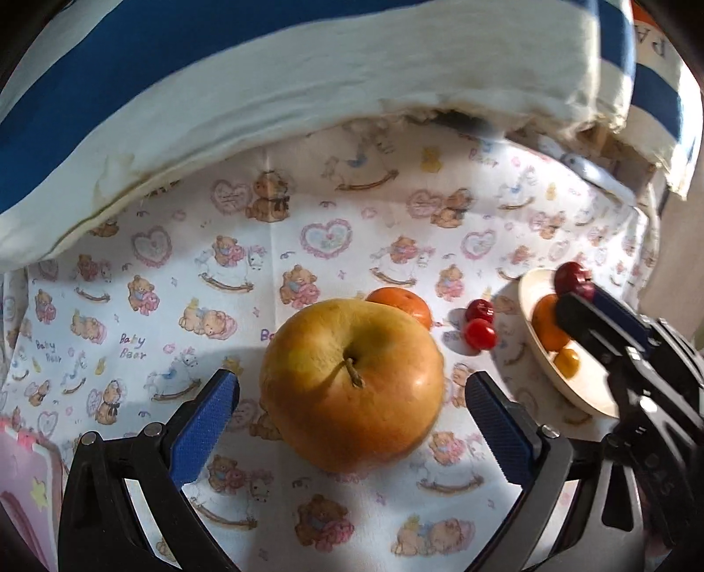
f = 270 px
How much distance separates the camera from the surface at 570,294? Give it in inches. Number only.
3.7
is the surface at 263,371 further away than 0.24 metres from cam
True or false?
False.
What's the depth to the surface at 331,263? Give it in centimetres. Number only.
19.8
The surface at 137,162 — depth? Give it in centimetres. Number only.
7.0
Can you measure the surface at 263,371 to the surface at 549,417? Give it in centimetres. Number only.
20.3
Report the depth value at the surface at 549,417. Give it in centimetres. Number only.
14.9
